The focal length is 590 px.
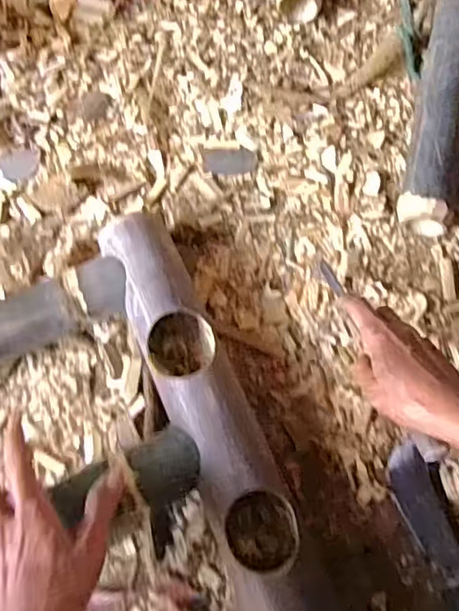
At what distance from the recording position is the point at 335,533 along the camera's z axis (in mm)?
634

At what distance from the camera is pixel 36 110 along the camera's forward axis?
2.593 feet

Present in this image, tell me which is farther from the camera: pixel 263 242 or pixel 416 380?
pixel 263 242

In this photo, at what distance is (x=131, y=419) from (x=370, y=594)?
28.3 cm

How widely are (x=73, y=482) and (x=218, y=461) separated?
170 mm

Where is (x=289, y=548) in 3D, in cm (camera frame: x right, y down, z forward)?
(5.3, 20.5, 57.0)

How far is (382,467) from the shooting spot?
651mm

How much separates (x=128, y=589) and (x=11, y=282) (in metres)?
0.35

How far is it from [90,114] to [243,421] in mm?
465

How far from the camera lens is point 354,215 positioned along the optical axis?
2.420 ft

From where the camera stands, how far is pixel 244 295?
708 mm

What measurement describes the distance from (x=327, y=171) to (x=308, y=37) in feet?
0.79

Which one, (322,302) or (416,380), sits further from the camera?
(322,302)

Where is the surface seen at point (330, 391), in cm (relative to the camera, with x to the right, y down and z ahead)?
(11.1, 8.6, 67.5)

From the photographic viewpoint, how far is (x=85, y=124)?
0.78 meters

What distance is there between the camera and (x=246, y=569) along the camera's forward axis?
1.859 ft

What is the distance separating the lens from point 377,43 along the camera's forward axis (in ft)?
2.70

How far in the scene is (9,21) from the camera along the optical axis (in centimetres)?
81.7

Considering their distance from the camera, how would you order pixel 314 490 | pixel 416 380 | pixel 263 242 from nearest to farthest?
pixel 416 380
pixel 314 490
pixel 263 242

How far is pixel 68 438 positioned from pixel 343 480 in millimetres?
291

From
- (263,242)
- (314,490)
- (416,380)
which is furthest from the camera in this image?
(263,242)

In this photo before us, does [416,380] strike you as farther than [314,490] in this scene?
No

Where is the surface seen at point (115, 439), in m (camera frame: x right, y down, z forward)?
(-0.121, 0.134, 0.665)
